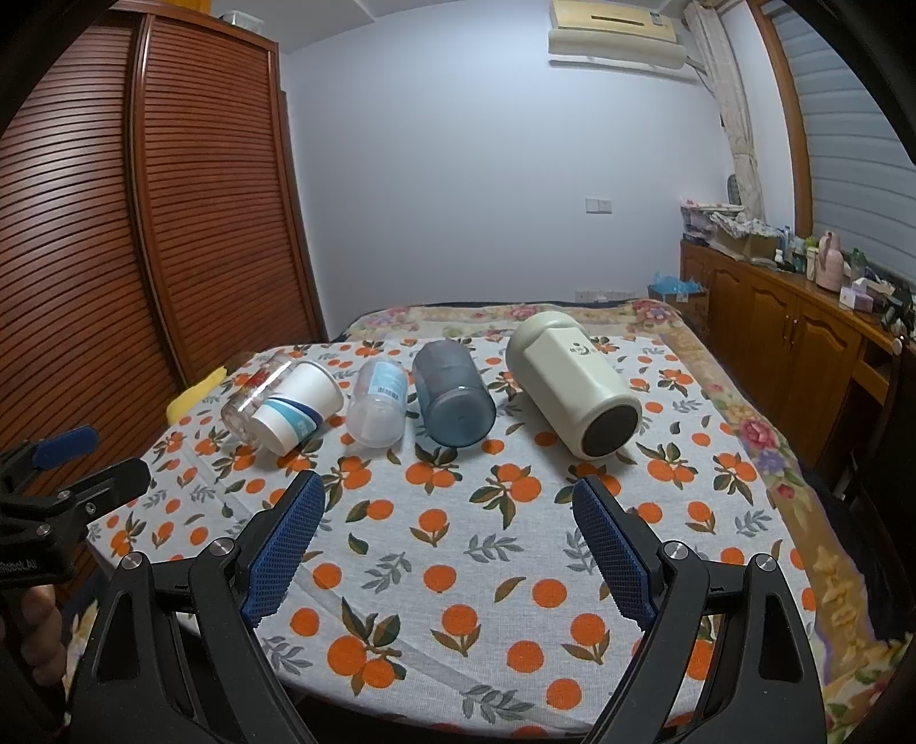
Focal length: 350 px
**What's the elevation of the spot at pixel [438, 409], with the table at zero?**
0.046 m

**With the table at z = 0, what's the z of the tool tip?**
0.113 m

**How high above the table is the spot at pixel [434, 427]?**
0.028 m

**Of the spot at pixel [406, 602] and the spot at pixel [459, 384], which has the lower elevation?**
The spot at pixel [406, 602]

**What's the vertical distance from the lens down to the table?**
0.209 m

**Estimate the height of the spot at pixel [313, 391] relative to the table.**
0.050 m

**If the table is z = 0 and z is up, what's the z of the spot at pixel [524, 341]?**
0.070 m

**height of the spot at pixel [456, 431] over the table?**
0.020 m

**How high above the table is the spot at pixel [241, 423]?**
0.033 m

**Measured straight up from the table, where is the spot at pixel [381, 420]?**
0.031 m

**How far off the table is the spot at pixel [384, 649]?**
0.000 m

